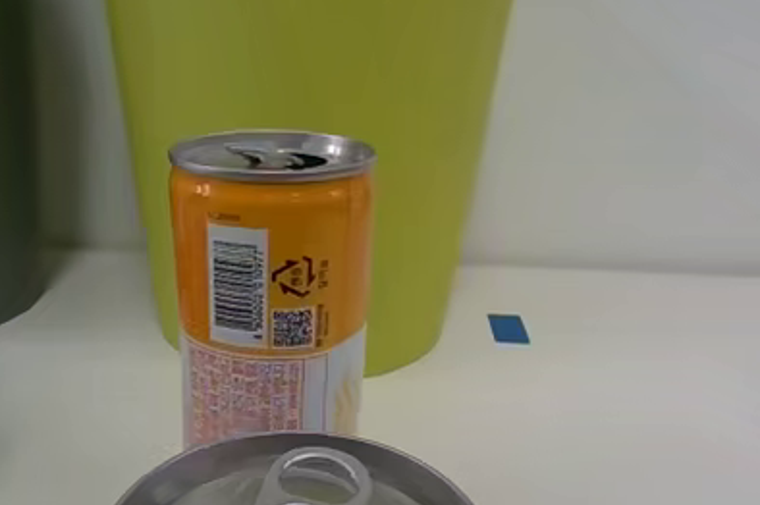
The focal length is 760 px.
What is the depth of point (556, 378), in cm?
37.1
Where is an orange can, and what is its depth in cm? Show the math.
Location: (272, 263)
Endpoints: (178, 288), (367, 288)
Size in pixels = 367 - 178 = 189 px
Real size: about 4.8 cm
Distance = focal length * real size / size in pixels = 760 * 4.8 / 189 = 19.3 cm
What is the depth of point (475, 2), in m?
0.30
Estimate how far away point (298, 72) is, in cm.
28.9
